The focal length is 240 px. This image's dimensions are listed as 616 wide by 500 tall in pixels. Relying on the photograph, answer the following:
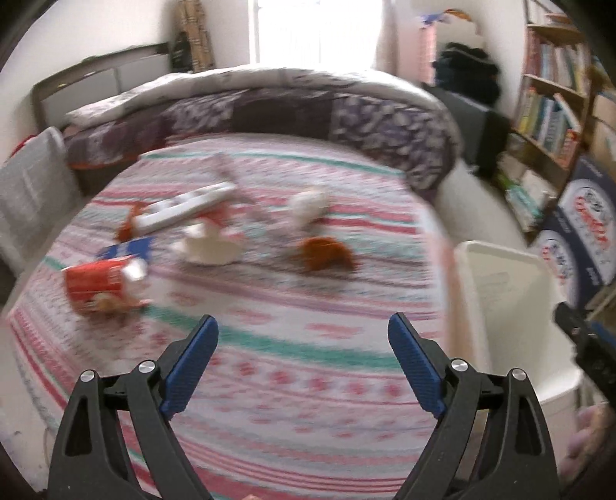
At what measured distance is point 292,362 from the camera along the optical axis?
0.558 feet

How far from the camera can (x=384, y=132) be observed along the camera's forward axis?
461 millimetres

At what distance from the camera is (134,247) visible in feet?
0.75

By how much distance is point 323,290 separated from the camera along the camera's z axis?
0.709ft

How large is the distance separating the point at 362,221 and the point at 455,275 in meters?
0.13

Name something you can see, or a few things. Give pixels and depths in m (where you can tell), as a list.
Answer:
- white paper cup [210, 250]: 0.227 m
- rust-brown scrap [325, 253]: 0.225 m
- striped bedsheet [269, 369]: 0.166 m
- bright window [316, 30]
- blue scrap [128, 248]: 0.229 m
- bookshelf [550, 100]

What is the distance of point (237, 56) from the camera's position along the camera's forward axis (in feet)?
6.15

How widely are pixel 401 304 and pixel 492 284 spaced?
0.673ft

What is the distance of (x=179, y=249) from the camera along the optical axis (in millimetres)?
217

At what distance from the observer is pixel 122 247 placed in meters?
0.23

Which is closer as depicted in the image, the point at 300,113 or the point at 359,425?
the point at 359,425

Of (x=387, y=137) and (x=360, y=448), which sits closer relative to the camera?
(x=360, y=448)

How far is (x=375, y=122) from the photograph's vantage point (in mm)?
459

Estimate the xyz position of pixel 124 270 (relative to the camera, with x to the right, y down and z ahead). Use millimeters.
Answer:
(-167, 14, 175)

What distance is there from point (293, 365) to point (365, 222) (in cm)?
18.5

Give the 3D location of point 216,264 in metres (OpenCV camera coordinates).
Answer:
(-0.090, 0.010, 0.233)

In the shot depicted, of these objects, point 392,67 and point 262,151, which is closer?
point 262,151

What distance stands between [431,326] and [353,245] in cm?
11.9
